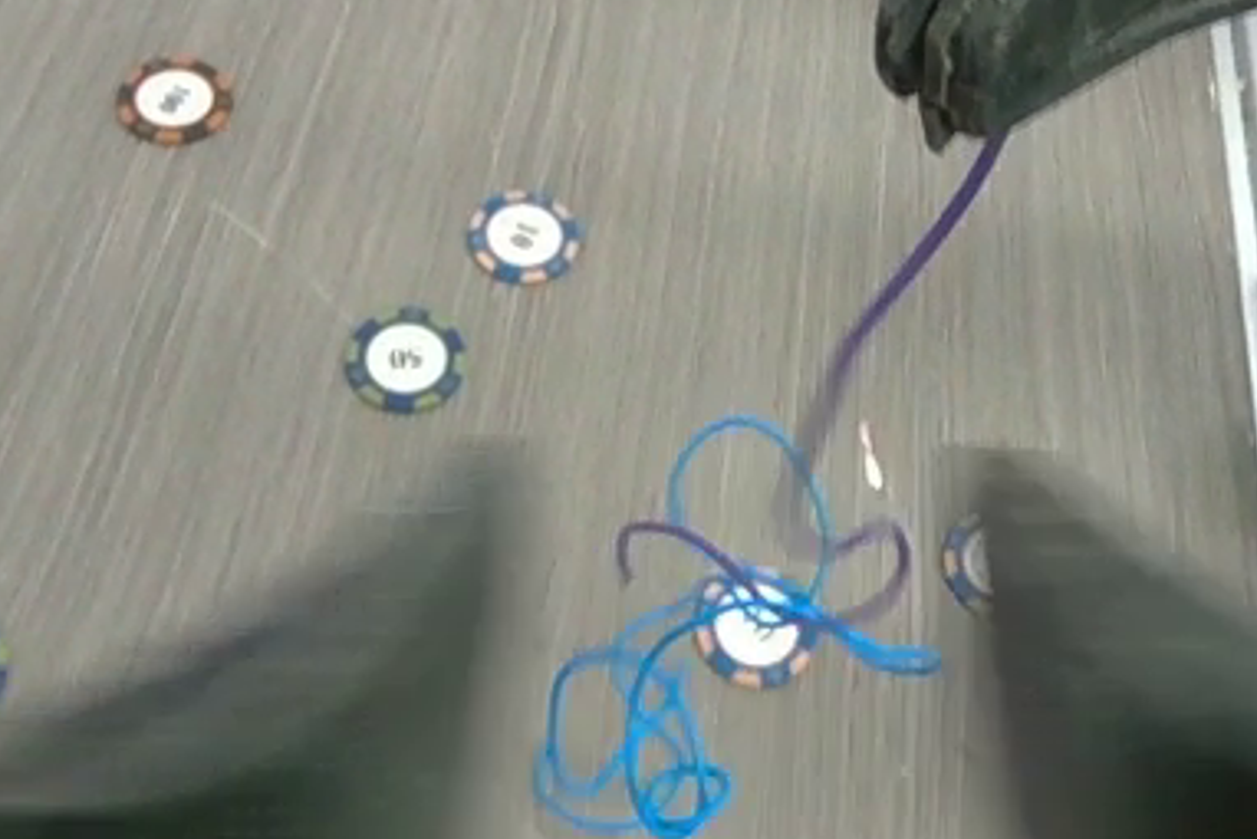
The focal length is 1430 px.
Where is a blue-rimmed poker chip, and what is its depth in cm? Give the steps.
Location: (748, 643)
Endpoints: (692, 635), (807, 635)
Size in the image = 807 - 692 = 115 px
Actual size ≈ 3.8 cm
Depth = focal length · actual size / size in the image = 1430 · 3.8 / 115 = 47.3 cm
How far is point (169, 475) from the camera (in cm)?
45.1
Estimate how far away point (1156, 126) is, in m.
0.64
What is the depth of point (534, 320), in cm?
51.2
